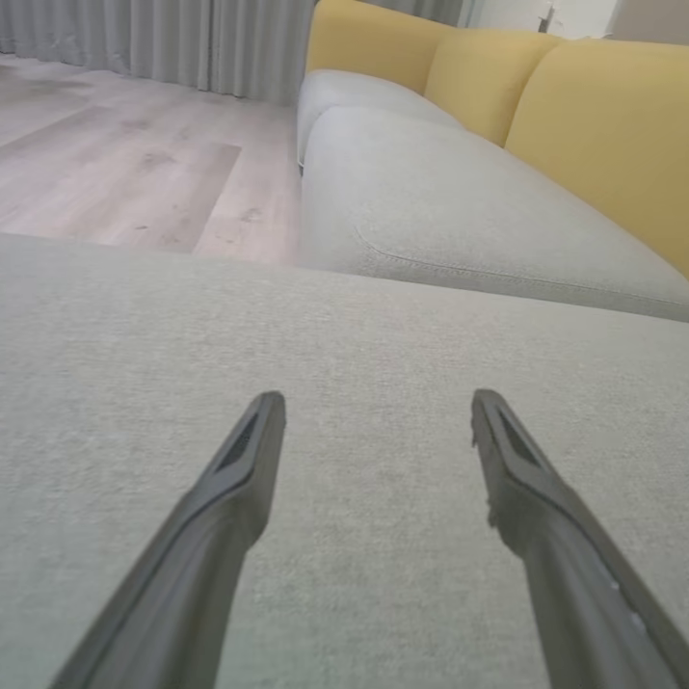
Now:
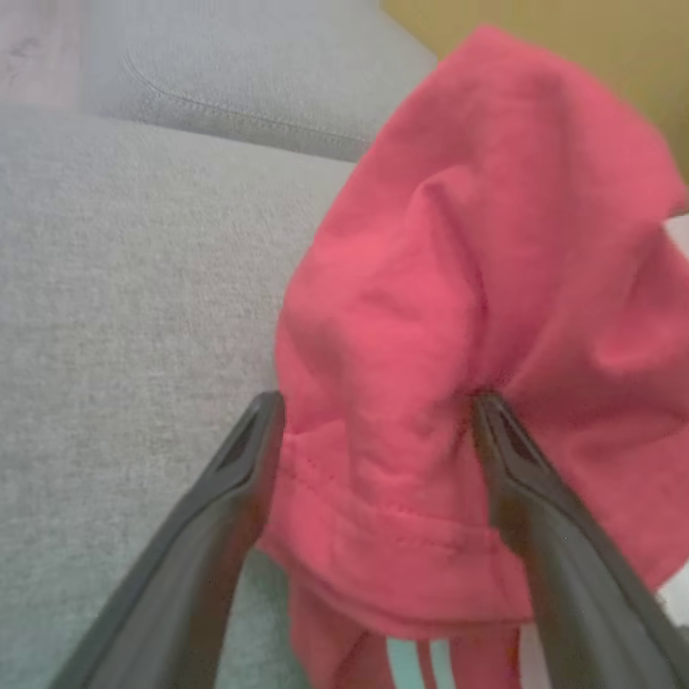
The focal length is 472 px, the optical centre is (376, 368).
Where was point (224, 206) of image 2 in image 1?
[458, 336]
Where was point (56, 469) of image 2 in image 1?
[405, 484]
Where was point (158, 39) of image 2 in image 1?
[376, 215]
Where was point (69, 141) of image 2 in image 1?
[358, 295]
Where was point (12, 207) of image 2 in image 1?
[344, 337]
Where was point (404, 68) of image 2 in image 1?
[560, 218]
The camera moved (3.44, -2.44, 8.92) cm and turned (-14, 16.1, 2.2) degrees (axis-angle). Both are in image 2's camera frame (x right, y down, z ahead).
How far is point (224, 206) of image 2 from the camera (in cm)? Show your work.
Same point in image 1: (458, 336)
Lens distortion: small
With the camera's turn undone = (458, 336) rotated by (14, -16.1, -2.2) degrees = (321, 215)
Disparity in x = 321 − 224 = 97 px
Pixels from centre = 321 − 376 = -55 px
Depth = (focal length × move right − pixels from centre × move ahead) / disparity = (472 × 3.44 − (-55) × 8.92) / 97 = (1623.68 − (-490.6)) / 97 = 2114.28 / 97 = 21.8 cm
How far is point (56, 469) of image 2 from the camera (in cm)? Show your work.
Same point in image 1: (405, 484)
Lens distortion: too large to triangulate
Depth ≈ 11.3 cm
